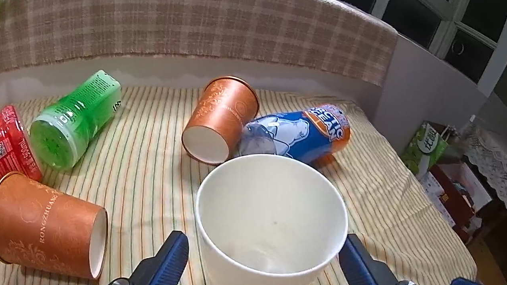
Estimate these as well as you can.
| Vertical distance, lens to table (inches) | 7.2 |
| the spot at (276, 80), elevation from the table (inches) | 0.9 |
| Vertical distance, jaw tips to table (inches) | 2.8 |
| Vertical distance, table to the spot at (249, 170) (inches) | 3.3 |
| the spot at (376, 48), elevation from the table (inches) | 5.3 |
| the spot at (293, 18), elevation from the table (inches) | 5.5 |
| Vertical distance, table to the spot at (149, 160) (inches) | 0.0 |
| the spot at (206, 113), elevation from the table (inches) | 2.1 |
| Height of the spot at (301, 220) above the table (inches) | 2.5 |
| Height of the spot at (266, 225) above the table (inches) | 1.8 |
